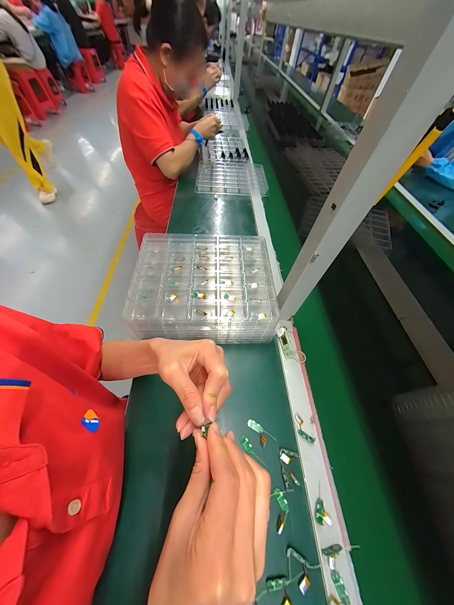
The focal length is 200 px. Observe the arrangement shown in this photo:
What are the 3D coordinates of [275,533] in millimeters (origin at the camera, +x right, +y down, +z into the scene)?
(68, 323, 282)

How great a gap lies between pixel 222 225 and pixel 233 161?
0.434 m

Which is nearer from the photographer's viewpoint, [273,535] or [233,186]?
[273,535]

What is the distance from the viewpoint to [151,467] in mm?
321

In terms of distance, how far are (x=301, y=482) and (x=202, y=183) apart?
91.6cm

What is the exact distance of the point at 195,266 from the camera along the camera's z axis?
1.503ft

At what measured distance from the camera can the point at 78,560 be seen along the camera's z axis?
19.3cm

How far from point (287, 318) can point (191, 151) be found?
78.3 cm

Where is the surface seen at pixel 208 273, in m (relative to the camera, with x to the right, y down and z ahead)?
(-0.041, -0.064, 0.434)

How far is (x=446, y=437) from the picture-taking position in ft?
1.050

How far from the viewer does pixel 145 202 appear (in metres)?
0.986

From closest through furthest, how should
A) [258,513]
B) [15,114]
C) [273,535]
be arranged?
[258,513] → [273,535] → [15,114]

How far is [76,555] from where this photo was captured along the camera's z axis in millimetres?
193

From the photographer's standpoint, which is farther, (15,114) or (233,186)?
(15,114)

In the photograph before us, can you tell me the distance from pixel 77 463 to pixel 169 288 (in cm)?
28.8

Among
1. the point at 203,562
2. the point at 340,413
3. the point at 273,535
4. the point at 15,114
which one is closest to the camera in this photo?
the point at 203,562

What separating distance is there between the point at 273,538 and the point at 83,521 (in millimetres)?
245

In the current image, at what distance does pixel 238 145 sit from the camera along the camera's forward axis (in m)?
0.990

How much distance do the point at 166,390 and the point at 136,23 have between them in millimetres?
1140

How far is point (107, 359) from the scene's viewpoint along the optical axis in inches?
13.59

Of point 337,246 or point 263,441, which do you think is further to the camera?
point 263,441

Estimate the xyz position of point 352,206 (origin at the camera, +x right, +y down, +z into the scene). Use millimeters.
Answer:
(156, -120, 248)

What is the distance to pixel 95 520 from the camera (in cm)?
21.9
